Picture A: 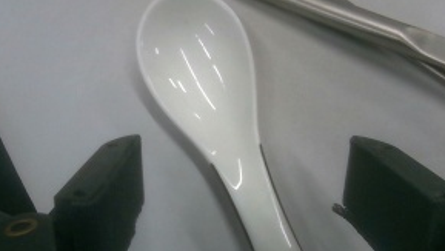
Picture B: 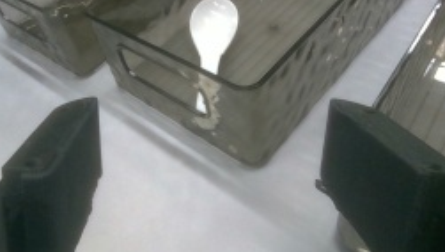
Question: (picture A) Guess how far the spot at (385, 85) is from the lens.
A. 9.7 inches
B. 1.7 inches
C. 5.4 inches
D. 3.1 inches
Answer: C.

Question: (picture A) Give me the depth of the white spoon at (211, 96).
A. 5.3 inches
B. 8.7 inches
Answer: A.

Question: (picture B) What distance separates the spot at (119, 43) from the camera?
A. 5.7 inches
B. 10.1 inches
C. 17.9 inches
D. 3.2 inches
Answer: B.

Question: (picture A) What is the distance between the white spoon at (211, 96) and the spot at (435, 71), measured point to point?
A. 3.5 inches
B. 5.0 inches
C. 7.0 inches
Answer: A.

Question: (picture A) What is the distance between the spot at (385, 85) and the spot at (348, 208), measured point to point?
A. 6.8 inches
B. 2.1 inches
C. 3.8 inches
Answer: B.

